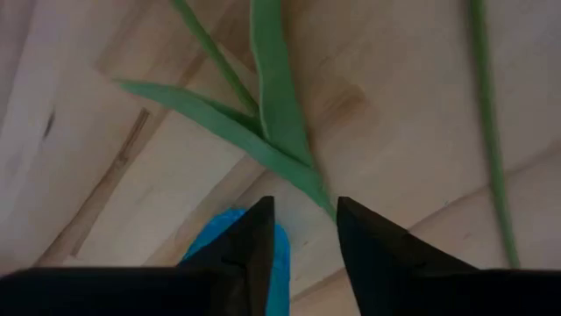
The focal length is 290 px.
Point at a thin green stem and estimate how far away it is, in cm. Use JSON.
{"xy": [489, 115], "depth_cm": 12.2}
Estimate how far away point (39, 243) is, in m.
0.22
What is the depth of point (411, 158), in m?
0.14
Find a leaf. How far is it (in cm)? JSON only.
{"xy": [173, 96], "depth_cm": 14.1}
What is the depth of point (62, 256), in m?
0.23
